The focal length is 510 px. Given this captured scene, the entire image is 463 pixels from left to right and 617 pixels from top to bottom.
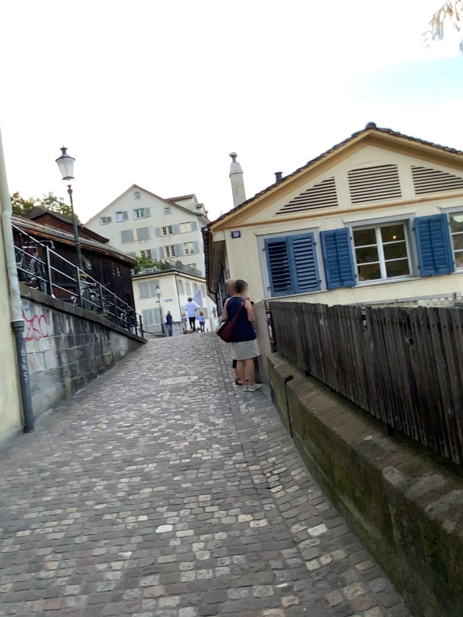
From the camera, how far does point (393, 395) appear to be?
239 cm

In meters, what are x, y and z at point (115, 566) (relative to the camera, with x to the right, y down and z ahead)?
(-0.63, 1.45, 2.80)

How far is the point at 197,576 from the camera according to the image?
2.63 metres

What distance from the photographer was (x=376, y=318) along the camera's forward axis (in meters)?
2.44

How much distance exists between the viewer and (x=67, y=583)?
2682 millimetres

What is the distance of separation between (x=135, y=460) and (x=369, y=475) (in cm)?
270

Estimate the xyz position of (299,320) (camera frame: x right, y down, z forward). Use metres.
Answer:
(0.56, 0.15, 4.18)

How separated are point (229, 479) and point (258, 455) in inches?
21.1

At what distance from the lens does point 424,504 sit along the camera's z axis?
189 centimetres

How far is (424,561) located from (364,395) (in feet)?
3.54

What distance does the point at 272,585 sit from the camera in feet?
8.16

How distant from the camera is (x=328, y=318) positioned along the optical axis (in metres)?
3.31

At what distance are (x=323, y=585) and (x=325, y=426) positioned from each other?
2.97ft

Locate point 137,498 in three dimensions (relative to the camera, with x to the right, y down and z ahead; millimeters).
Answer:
(-675, 1433, 3715)

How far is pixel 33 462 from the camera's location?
15.8ft

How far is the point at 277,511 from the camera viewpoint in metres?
3.26
